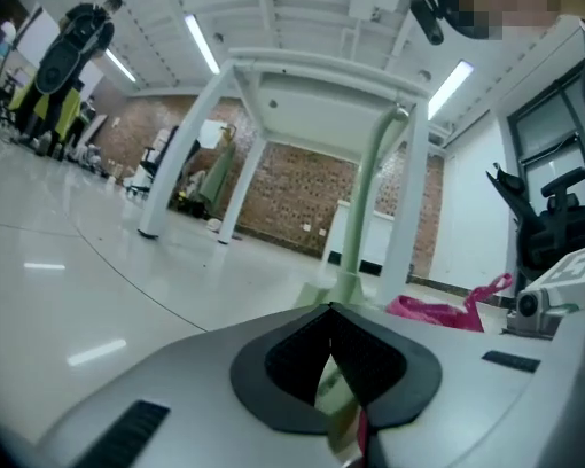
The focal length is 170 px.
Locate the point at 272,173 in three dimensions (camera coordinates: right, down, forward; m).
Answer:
(-0.337, -0.955, 2.699)

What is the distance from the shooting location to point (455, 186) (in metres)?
1.964

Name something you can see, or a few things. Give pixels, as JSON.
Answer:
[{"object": "cloth", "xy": [435, 309]}]

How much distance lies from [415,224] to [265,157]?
9.112 ft

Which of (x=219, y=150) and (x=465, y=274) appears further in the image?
(x=219, y=150)

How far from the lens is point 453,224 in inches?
76.05

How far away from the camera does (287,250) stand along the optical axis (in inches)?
85.16

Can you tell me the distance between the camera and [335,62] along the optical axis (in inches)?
16.15

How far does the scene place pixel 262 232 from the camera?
263.1cm

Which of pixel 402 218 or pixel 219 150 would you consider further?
pixel 219 150

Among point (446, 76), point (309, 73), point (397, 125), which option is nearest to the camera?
point (309, 73)

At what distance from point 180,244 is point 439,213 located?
3379 millimetres

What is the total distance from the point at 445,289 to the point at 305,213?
7.657 ft

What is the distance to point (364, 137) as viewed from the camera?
27.81 inches

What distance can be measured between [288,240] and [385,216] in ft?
4.598

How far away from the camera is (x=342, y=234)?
2.048 meters

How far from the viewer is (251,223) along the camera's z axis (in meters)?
2.664

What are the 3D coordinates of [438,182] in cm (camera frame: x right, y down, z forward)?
(257.6, -88.8, 233.8)
